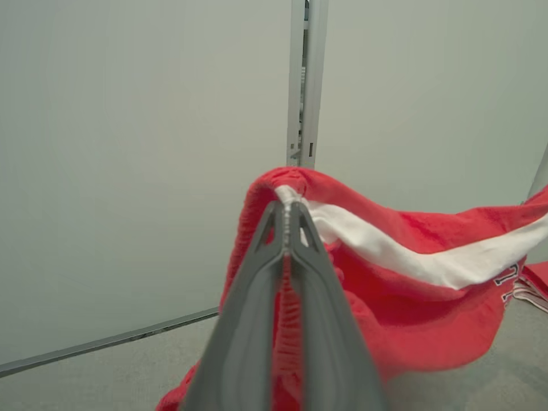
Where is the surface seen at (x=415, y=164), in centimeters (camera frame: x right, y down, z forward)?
(42.0, -12.2, 81.8)

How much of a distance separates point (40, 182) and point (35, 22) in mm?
265

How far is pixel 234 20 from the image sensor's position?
1.666 feet

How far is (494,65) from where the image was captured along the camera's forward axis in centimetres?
72.3

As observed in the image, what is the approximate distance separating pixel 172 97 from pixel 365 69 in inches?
17.19

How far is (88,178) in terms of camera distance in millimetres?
525

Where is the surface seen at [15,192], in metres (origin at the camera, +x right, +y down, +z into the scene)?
(-0.465, -0.024, 0.489)

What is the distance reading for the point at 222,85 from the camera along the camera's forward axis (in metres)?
0.546

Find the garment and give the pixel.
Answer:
(414,240)

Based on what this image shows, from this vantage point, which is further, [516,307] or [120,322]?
[120,322]

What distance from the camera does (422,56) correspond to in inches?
26.68

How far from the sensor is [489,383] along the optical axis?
0.915 feet

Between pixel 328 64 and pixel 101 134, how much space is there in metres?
0.482

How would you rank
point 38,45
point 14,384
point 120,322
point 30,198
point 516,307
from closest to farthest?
point 14,384 < point 516,307 < point 38,45 < point 30,198 < point 120,322

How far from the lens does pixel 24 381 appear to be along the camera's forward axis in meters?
0.281

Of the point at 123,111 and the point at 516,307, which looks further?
the point at 123,111

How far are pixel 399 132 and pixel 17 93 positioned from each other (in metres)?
0.822

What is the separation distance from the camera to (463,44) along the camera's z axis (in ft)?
2.218
